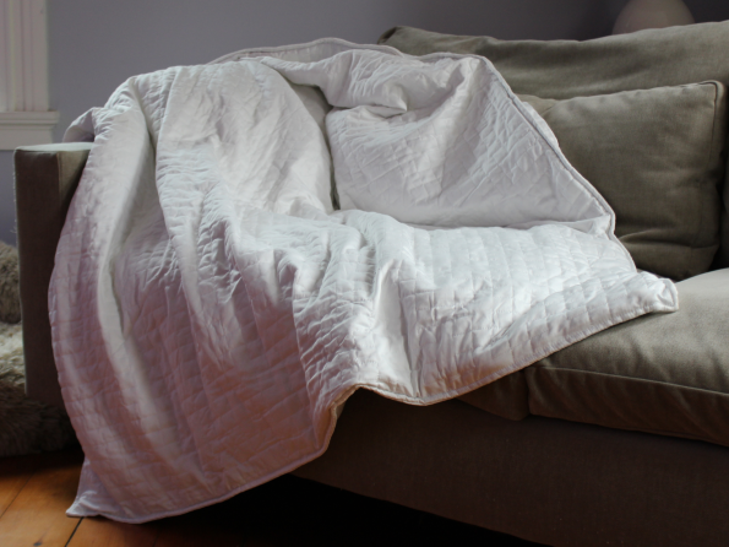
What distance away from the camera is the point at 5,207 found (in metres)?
1.90

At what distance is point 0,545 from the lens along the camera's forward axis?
0.90 metres

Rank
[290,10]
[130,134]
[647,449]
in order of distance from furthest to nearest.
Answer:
1. [290,10]
2. [130,134]
3. [647,449]

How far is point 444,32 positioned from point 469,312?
134 cm

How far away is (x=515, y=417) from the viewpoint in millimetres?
774

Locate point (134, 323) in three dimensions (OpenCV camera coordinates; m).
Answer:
(-0.33, 0.07, 0.94)

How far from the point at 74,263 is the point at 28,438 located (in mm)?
404

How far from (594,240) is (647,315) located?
250mm

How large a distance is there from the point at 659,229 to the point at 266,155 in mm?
713

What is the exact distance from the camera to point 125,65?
1.86 metres

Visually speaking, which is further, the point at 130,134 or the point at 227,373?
the point at 130,134

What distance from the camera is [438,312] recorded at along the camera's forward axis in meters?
0.78

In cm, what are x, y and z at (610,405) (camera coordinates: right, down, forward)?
(27, 15, 73)

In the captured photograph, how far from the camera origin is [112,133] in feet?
3.52

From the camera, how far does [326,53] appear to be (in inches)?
55.1

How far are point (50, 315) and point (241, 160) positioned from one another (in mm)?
407

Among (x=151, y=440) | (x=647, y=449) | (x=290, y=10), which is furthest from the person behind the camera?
(x=290, y=10)

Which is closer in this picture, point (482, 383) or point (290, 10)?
point (482, 383)

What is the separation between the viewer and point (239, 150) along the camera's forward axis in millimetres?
1151

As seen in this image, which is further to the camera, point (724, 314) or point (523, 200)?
point (523, 200)

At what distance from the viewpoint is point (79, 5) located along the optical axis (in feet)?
5.99

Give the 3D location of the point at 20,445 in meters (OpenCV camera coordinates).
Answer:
(-0.62, 0.31, 1.16)

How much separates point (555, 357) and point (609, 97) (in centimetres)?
68
